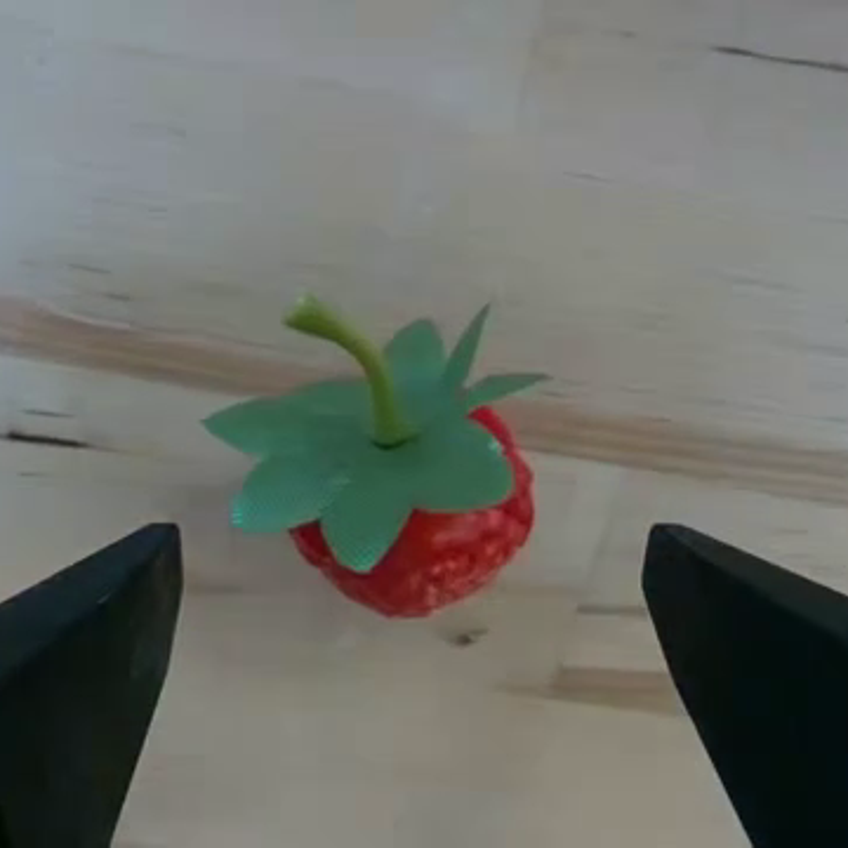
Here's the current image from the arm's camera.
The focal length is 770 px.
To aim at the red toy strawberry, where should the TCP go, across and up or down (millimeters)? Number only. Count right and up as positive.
[-7, 19]
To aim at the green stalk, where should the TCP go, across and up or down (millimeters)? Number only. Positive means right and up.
[-7, 24]
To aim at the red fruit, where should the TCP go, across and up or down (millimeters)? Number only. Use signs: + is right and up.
[1, 10]
